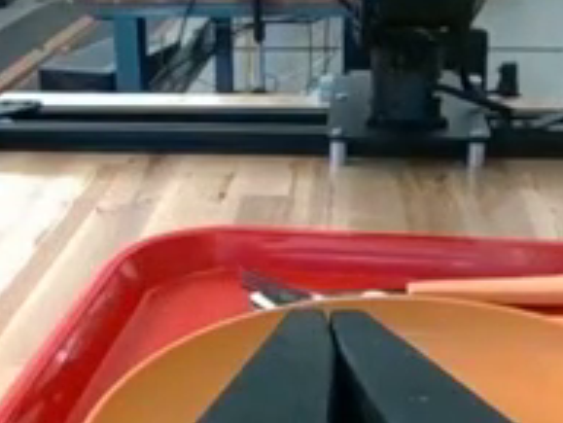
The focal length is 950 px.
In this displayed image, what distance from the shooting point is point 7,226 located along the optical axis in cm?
63.8

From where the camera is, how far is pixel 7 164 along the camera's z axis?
754 mm

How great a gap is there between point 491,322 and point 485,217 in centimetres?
21.3

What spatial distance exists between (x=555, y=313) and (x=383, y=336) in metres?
0.438

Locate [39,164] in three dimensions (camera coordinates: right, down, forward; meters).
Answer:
(-0.195, -0.038, 0.753)

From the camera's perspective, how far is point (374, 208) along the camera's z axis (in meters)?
0.661

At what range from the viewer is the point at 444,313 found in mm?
446

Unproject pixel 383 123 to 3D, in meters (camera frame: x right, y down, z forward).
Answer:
(0.080, -0.070, 0.756)

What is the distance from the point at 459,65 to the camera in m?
0.761

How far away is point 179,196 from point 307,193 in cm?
9.3

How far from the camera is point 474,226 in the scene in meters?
0.625

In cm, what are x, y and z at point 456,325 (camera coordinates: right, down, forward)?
(8.1, 5.3, 44.3)

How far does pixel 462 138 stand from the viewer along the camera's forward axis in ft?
2.404

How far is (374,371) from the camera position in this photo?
0.287 ft

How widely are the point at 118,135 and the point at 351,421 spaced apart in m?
0.718

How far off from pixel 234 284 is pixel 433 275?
0.374 ft

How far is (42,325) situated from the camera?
51.1 cm

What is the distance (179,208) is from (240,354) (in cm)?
25.6
